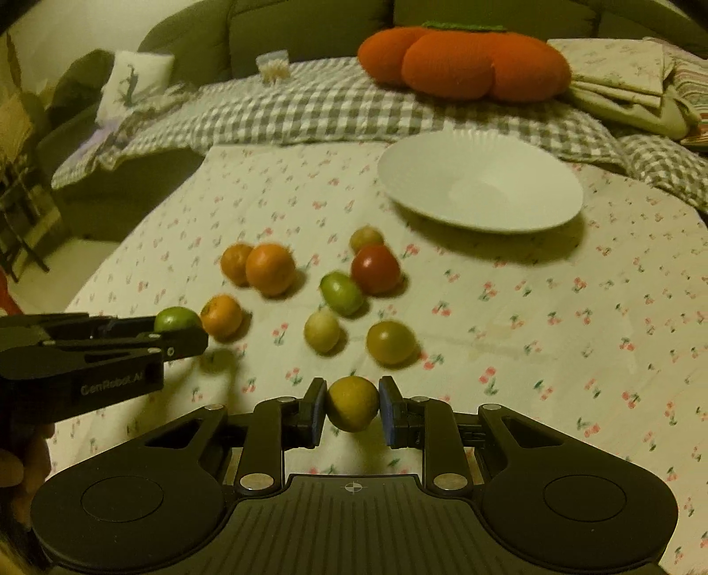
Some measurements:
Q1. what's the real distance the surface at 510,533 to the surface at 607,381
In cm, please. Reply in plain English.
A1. Somewhere around 20.2 cm.

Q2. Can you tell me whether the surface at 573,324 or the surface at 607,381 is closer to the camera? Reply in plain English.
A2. The surface at 607,381 is nearer the lens.

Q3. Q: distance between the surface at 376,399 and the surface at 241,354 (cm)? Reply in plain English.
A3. Roughly 14.4 cm.

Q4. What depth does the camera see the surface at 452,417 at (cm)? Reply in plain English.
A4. Somewhere near 8.6 cm.

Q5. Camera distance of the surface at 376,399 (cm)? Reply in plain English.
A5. Approximately 12.8 cm.

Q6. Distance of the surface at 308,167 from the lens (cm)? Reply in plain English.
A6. The surface at 308,167 sits about 41.6 cm away.

